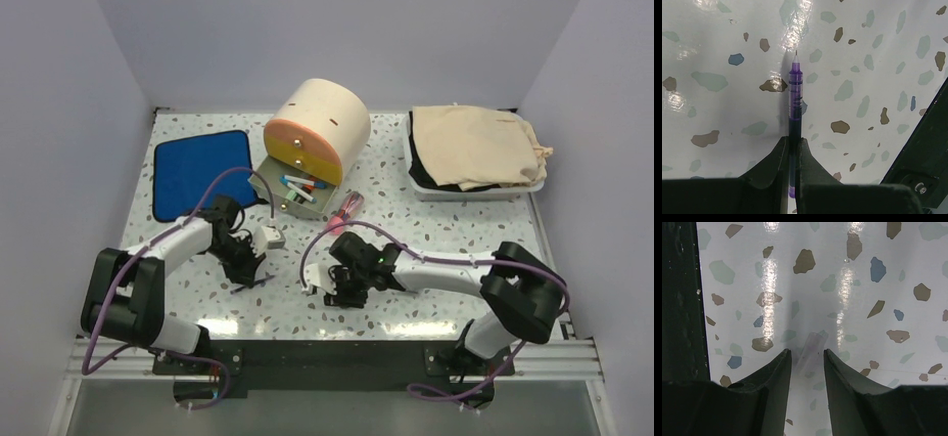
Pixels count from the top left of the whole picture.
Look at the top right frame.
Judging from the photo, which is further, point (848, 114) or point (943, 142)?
point (943, 142)

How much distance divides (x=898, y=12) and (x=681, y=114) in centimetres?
17.5

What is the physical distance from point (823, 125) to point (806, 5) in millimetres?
93

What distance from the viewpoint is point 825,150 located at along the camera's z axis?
176 mm

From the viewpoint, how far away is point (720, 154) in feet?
0.47

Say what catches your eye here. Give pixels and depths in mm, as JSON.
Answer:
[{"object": "speckled desk", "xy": [718, 50], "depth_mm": 119}]

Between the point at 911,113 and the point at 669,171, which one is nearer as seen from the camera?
the point at 669,171

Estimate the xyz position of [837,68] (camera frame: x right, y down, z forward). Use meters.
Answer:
(0.025, -0.030, 0.149)

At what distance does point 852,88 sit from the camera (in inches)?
6.29

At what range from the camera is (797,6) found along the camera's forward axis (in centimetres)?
12.4

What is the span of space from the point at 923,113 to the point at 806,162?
164 millimetres

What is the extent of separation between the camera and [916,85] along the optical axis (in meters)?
0.18

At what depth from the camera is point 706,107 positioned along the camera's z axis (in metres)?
0.13

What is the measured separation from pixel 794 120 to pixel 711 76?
2.45 inches

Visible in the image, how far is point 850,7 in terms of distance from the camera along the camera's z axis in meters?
0.13

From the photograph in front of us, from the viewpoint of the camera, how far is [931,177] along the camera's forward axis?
23.7 centimetres

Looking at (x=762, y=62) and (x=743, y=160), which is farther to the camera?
(x=743, y=160)

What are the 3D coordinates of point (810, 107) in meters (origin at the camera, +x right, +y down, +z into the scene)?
(0.004, 0.000, 0.154)
